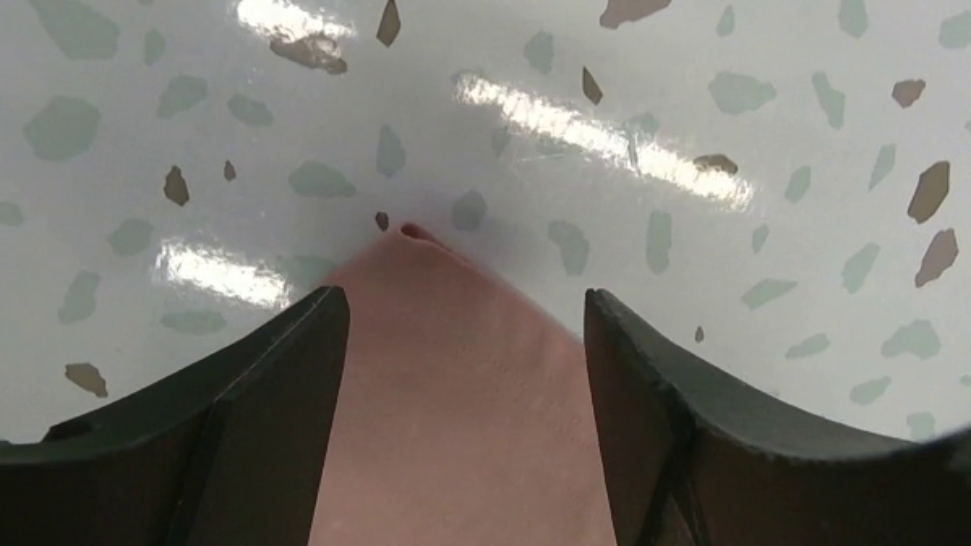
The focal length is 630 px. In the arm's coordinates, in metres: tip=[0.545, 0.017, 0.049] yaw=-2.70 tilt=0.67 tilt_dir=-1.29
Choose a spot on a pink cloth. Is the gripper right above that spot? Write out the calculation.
Pink cloth: at (464, 473)
Where the gripper would land: (453, 264)
Gap right in the picture ≈ 0.003 m
Gap up in the picture ≈ -0.068 m
Picture right, in the arm's axes = (cos(yaw), sin(yaw)) = (cos(-2.70), sin(-2.70)) = (-0.904, -0.427)
Picture up, in the arm's axes = (-sin(yaw), cos(yaw)) = (0.427, -0.904)
Move = gap right × picture right + gap up × picture up = 0.003 × (-0.904, -0.427) + (-0.068) × (0.427, -0.904) = (-0.032, 0.060) m
New position = tip + move = (0.545, 0.017) + (-0.032, 0.060) = (0.513, 0.077) m
Distance to move = √((-0.032)² + 0.060²) = 0.068 m
Lined up (within 0.02 m)? 0.068 ≥ 0.02, so no
